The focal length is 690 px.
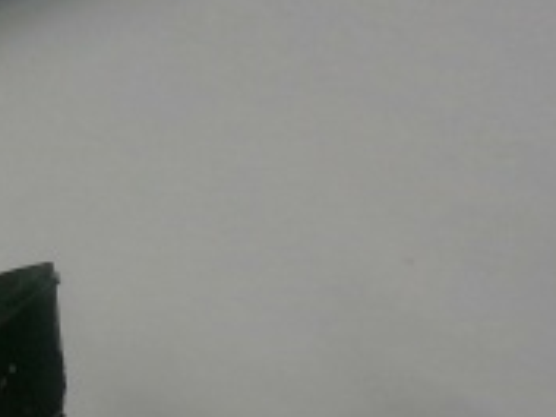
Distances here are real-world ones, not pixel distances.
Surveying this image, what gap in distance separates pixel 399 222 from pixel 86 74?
0.499 feet

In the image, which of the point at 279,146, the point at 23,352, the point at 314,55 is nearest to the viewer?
the point at 23,352

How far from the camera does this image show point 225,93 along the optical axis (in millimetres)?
296

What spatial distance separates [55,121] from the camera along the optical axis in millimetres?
277

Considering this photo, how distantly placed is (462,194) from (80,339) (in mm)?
144

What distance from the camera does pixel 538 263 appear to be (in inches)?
9.03

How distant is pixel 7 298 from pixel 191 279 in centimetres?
13.9

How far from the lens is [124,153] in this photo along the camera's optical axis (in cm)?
26.3

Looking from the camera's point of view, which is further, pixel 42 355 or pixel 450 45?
pixel 450 45

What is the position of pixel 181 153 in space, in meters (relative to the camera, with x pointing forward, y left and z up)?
(0.265, 0.037, 0.021)

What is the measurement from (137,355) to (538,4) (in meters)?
0.290

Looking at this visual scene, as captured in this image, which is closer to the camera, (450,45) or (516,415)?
(516,415)

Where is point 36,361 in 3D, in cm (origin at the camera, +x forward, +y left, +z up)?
(8.2, 2.9, -1.9)

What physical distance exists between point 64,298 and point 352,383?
91 mm

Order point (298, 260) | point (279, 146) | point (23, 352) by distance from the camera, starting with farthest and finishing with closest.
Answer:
1. point (279, 146)
2. point (298, 260)
3. point (23, 352)

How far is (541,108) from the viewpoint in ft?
0.978

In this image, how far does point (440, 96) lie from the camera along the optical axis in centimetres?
30.2

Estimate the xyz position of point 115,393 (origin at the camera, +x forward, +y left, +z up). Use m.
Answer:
(0.186, 0.045, -0.051)

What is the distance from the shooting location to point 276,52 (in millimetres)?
324

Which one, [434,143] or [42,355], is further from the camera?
[434,143]

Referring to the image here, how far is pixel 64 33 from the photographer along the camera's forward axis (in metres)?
0.327

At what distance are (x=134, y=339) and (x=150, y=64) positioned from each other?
0.151m

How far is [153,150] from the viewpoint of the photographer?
0.266 meters
